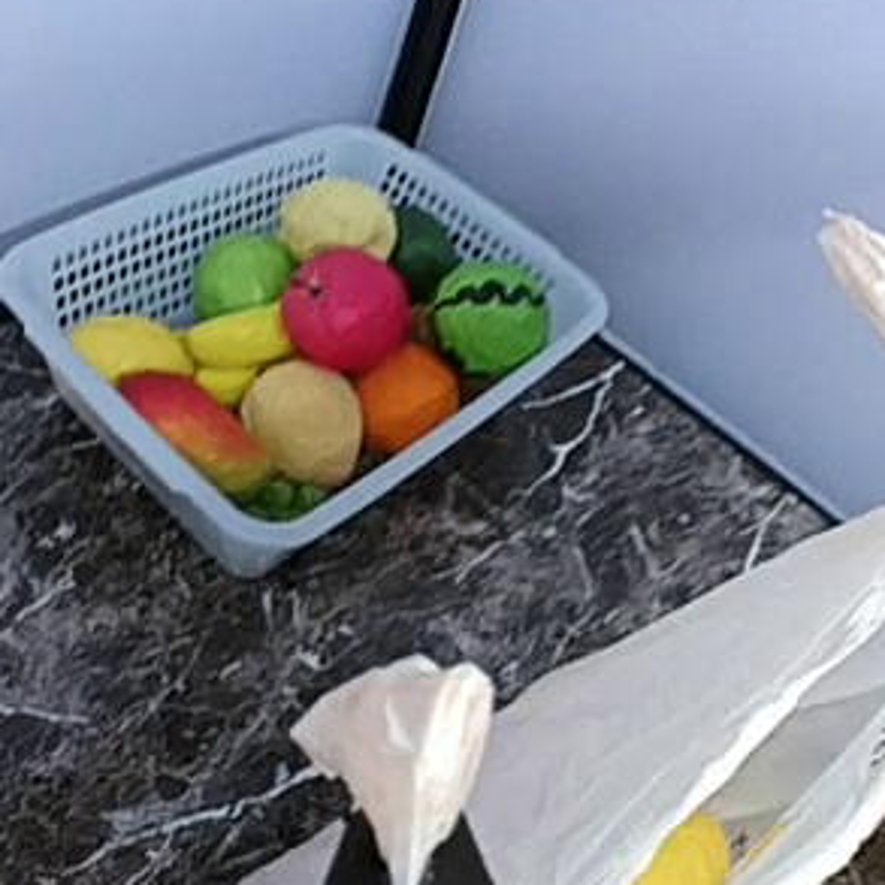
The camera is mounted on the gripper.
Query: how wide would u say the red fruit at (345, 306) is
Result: Close to 2.9 inches.
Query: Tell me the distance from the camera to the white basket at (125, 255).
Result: 26.6 inches.
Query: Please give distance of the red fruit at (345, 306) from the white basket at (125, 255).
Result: Around 6.4 inches.
